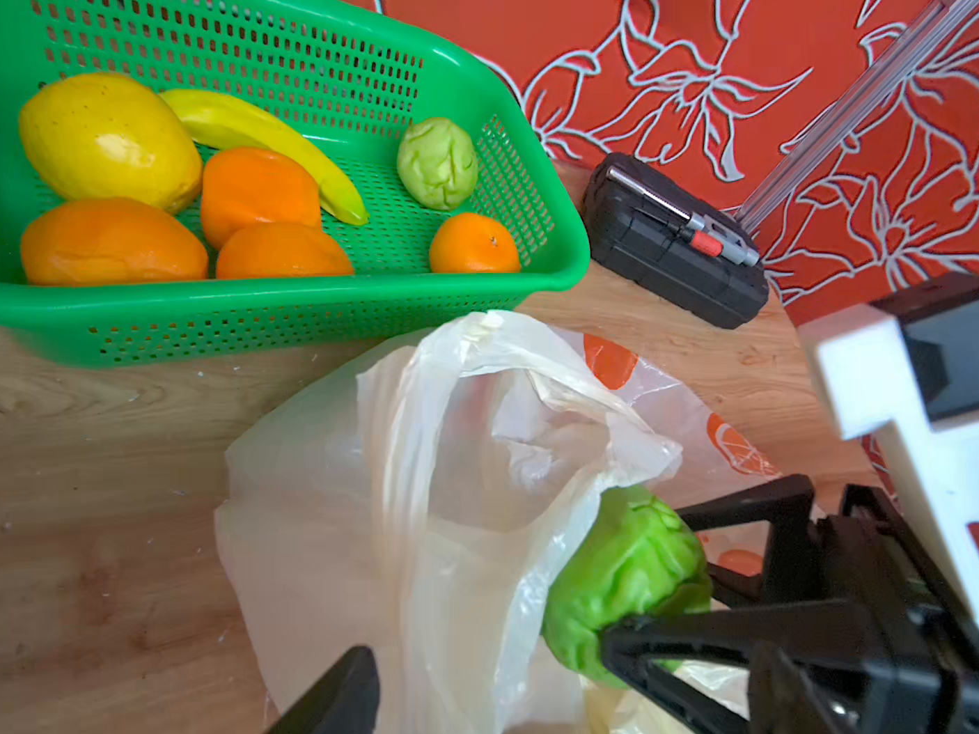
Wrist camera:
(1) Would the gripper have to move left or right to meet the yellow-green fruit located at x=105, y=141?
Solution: left
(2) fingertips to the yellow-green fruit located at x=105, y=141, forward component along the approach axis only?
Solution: 22.4 cm
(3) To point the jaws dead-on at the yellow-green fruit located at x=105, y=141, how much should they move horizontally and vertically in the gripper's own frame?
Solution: left 24.0 cm / up 9.2 cm
